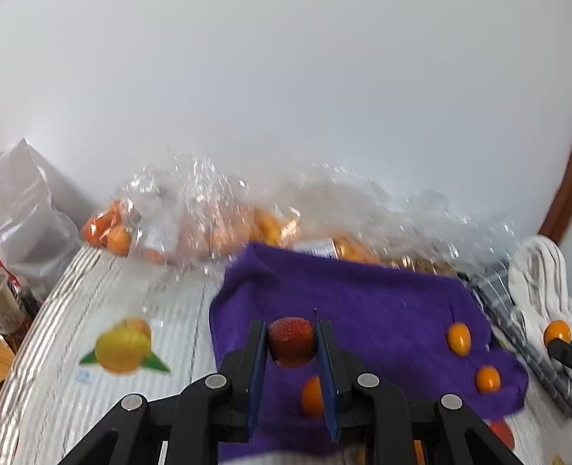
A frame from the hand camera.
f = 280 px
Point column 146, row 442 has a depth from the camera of 51 mm.
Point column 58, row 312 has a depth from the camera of 205 mm.
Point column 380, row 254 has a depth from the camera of 382 mm.
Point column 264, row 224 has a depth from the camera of 349 mm.
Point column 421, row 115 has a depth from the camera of 375 mm.
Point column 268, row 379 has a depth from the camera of 197 mm.
